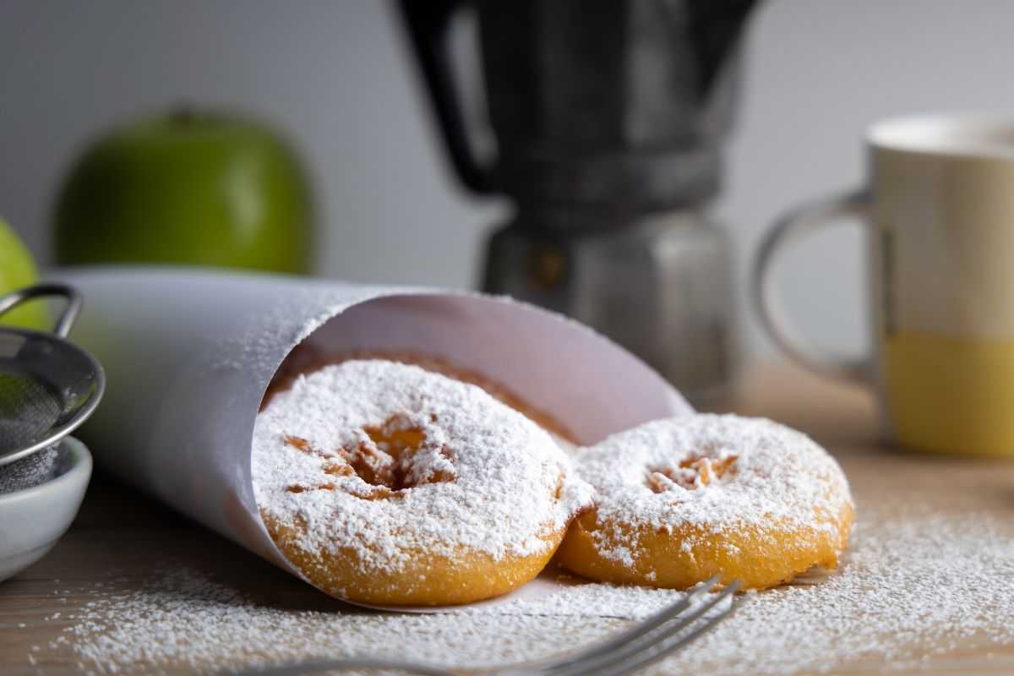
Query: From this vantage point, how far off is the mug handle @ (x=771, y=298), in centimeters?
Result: 57.2cm
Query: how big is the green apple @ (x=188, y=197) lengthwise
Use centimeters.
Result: 9.0cm
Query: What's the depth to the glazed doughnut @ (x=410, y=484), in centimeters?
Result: 42.2cm
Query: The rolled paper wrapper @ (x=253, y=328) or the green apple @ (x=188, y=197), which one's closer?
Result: the rolled paper wrapper
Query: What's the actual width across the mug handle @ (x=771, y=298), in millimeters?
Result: 39mm
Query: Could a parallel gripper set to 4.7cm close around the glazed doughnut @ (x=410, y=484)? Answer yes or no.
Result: no
